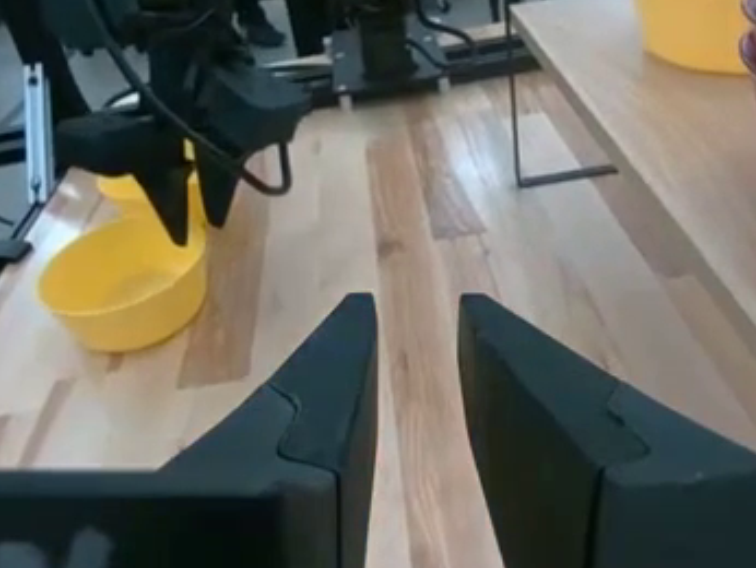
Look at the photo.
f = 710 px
<question>The yellow bowl at [123, 282] — how wide is it in reality? I need it in cm.</question>
<answer>Around 11.6 cm across.</answer>
<question>Please report the distance between the lens and the yellow bowl at [123, 282]. I need it in cm.</question>
<answer>I'd estimate 53.9 cm.</answer>
